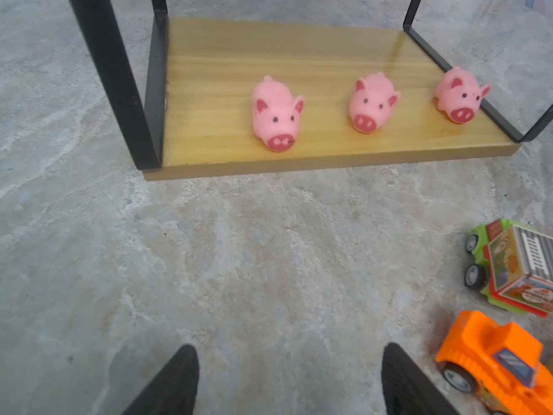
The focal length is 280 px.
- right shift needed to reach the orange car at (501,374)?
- yes
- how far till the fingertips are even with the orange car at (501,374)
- roughly 1.0 centimetres
